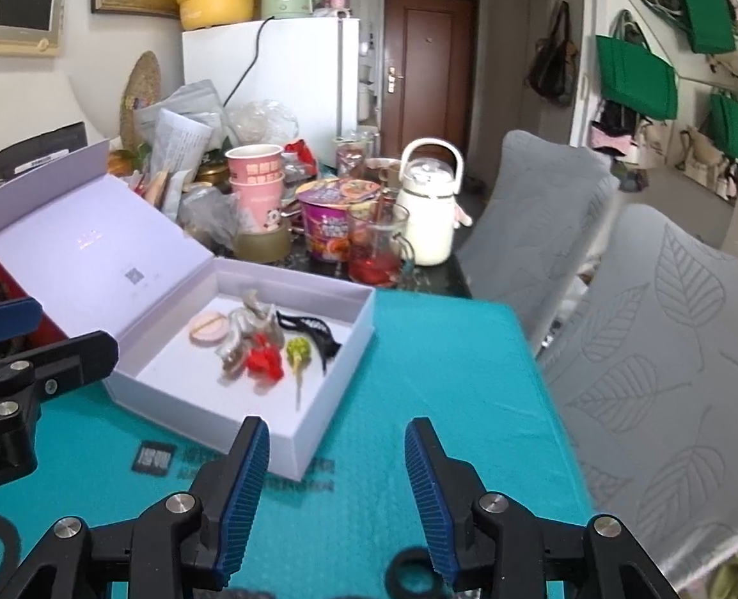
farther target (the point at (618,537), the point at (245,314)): The point at (245,314).
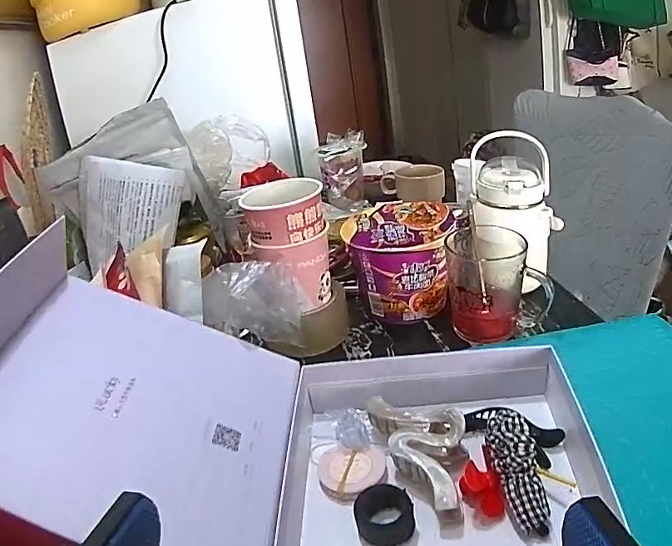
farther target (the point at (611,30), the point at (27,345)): The point at (611,30).
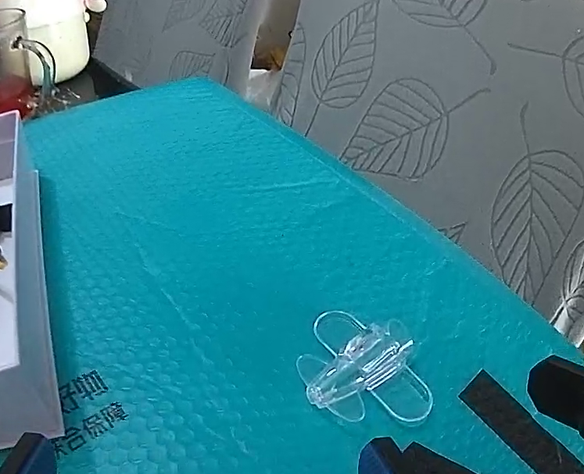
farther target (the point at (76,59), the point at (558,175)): The point at (76,59).
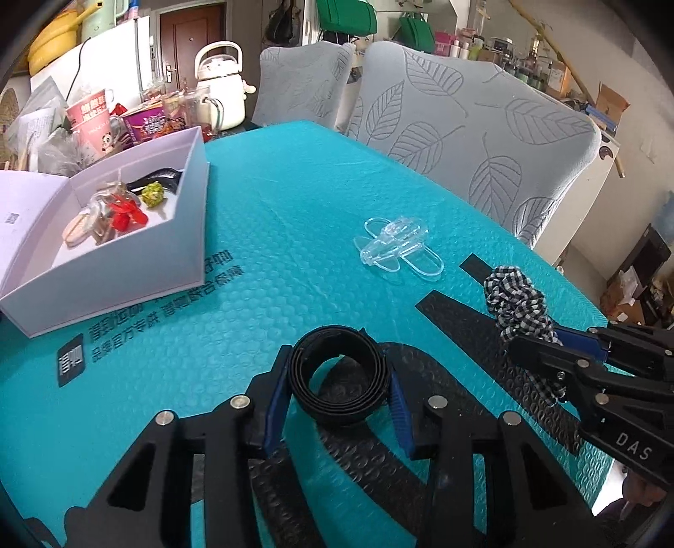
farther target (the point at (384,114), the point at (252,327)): The point at (384,114).
